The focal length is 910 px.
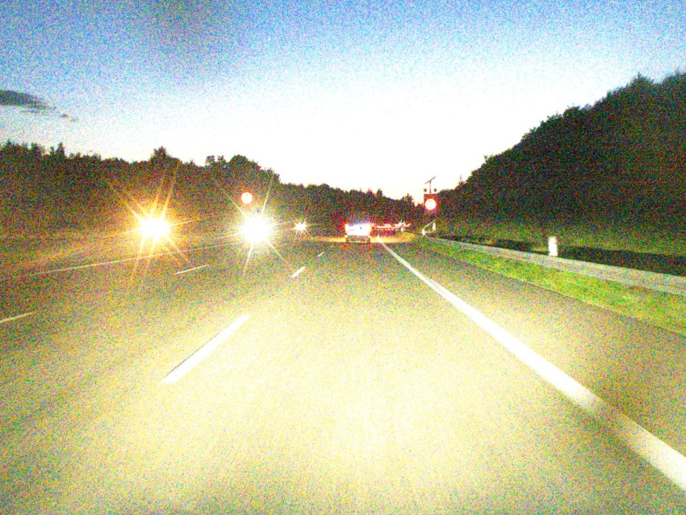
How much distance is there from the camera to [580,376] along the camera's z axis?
9.38 metres

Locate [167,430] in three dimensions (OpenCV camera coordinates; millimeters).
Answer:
(-1291, 1215, 6834)

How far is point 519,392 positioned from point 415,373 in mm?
1318

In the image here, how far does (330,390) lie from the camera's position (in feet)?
28.0

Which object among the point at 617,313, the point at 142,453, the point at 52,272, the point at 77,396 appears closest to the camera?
the point at 142,453

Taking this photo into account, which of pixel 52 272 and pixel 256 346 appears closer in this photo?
pixel 256 346

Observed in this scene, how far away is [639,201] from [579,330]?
2559cm

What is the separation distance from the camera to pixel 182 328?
13330 mm

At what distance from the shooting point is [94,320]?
46.8ft

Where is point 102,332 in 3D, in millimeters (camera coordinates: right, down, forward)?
(-3308, 972, 12737)

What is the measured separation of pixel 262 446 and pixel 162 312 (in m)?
9.67

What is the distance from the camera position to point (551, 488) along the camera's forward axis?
17.8ft

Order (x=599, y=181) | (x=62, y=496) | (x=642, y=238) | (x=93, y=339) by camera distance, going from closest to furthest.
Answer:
(x=62, y=496)
(x=93, y=339)
(x=642, y=238)
(x=599, y=181)

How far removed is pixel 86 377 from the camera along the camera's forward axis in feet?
30.2

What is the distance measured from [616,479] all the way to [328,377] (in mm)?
4034

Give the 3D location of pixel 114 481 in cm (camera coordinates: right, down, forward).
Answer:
(-136, 127, 555)

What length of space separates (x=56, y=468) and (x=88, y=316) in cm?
936

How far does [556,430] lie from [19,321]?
9.56 meters

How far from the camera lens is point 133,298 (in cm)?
1831

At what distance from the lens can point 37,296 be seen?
61.0ft

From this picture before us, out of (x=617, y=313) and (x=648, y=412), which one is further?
(x=617, y=313)

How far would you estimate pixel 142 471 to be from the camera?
570 cm

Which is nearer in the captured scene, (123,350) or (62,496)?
(62,496)
